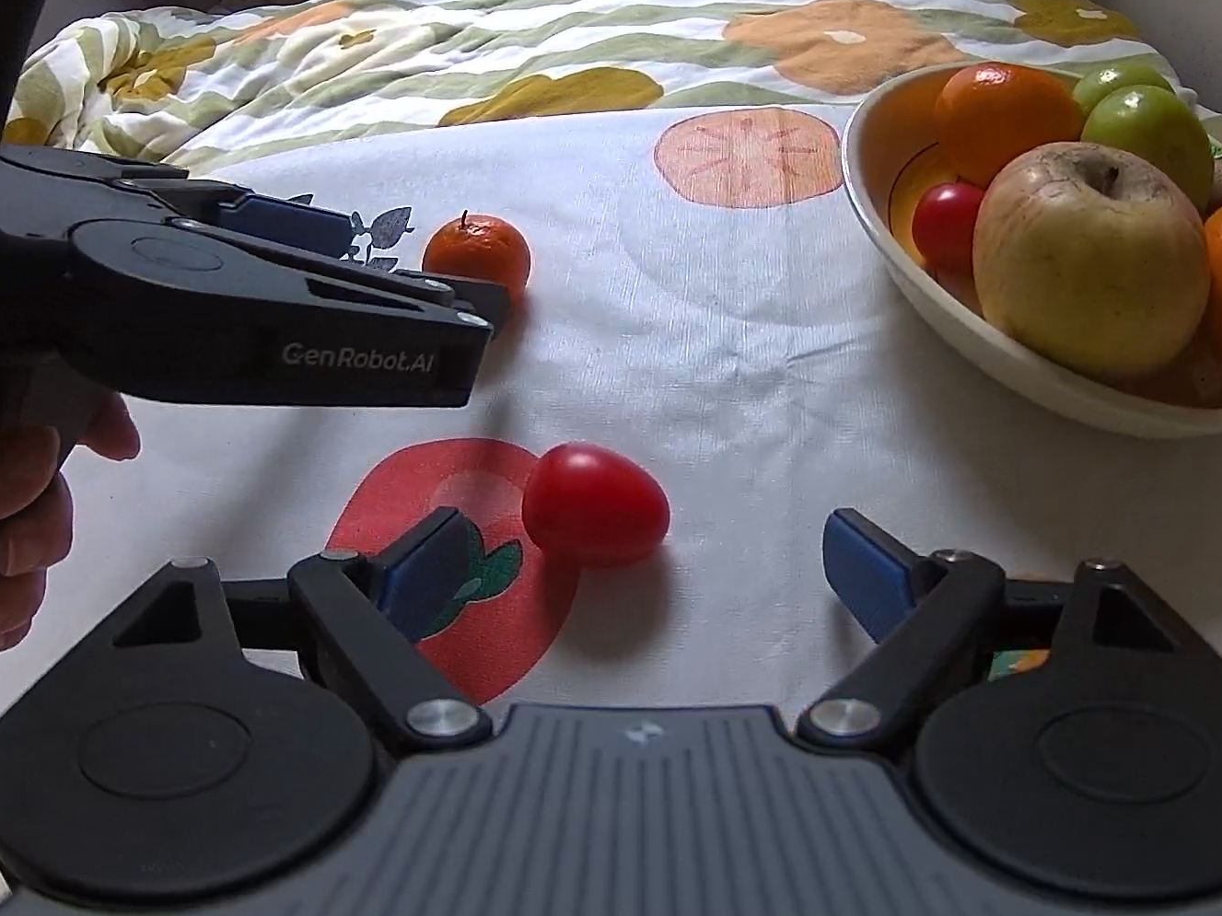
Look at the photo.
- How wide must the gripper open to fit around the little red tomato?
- 3.5 centimeters or so.
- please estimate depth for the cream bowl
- I'd say 17.1 centimeters.
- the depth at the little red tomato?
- The depth is 15.7 centimeters.
